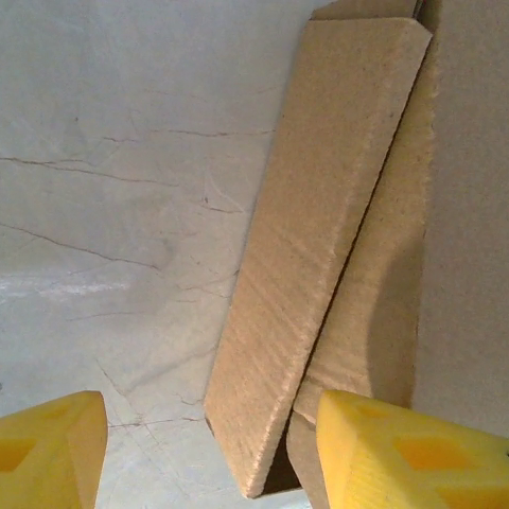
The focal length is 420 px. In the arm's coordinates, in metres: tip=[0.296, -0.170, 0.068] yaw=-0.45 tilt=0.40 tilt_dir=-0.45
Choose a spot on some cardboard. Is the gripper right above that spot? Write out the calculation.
Cardboard: at (356, 68)
Going straight down, the gripper lands at: (149, 301)
Offset right in the image ~ 0.046 m
Offset up in the image ~ 0.069 m
Image right, in the arm's axes = (cos(yaw), sin(yaw)) = (cos(-0.45), sin(-0.45)) = (0.900, -0.435)
Image up, in the arm's axes = (-sin(yaw), cos(yaw)) = (0.435, 0.900)
Move = offset right * image right + offset up * image up = 0.046 * (0.900, -0.435) + 0.069 * (0.435, 0.900) = (0.071, 0.042) m
Target = tip + move = (0.296, -0.170) + (0.071, 0.042) = (0.367, -0.128) m
Distance to move = sqrt(0.071**2 + 0.042**2) = 0.082 m
Lined up (within 0.02 m)? 0.082 >= 0.02, so no
